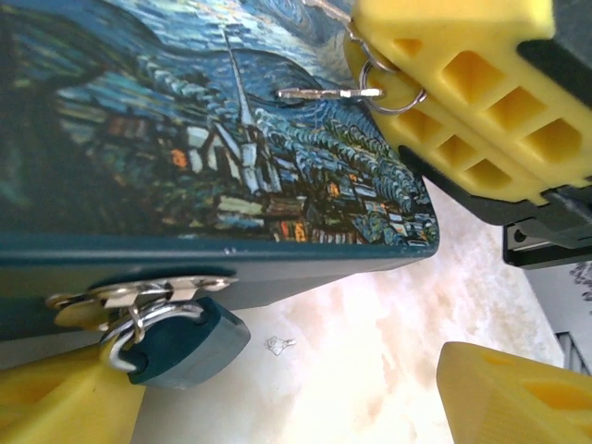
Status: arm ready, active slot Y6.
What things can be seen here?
There is a box with a swirling painting print, a dark teal lock on its metal latch, a ring with thin silvery metal on it, a small grey mark on a pale surface, and yellow gripper fingers.
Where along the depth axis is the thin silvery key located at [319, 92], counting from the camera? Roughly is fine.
83 millimeters.
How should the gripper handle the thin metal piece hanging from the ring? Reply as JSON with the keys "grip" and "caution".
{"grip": "pinch it gently by its flat sides", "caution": "it can swing on the ring, so move slowly"}
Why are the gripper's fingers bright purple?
They're yellow, not purple.
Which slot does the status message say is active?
The active slot is Y6.
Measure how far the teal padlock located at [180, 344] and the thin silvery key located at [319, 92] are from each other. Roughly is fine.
63 millimeters.
